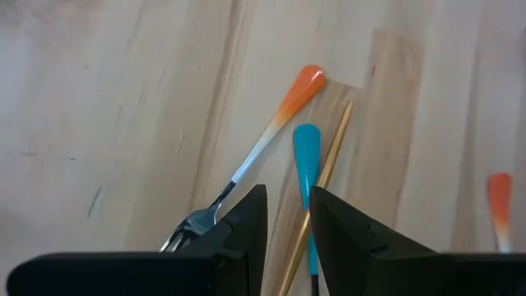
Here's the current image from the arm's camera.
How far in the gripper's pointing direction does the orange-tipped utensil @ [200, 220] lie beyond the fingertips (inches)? Approximately 1.7 inches
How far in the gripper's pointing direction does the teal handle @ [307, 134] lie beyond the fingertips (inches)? Approximately 2.9 inches
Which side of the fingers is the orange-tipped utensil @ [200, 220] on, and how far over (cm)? Left by 5.0 centimetres
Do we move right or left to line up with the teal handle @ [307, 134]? Right
